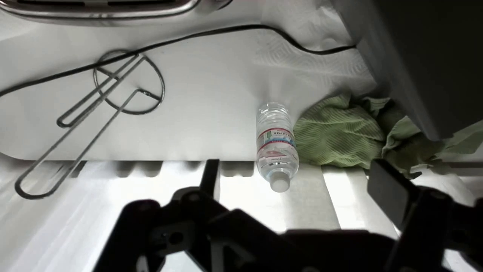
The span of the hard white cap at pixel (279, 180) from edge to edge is 0.027 metres.
